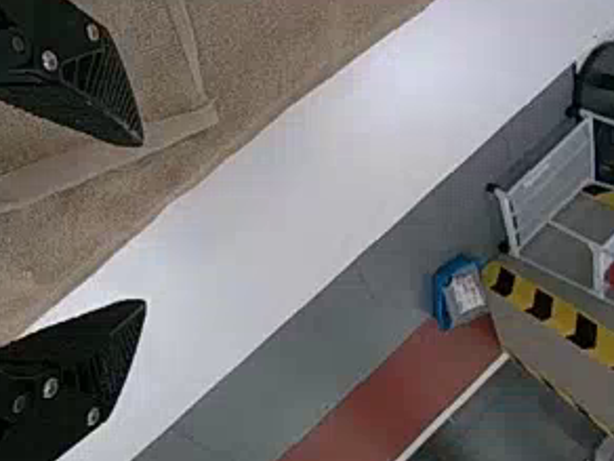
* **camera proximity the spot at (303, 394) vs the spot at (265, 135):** spot at (265, 135)
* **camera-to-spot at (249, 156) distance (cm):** 32
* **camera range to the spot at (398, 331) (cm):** 200
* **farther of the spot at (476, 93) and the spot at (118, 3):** spot at (476, 93)
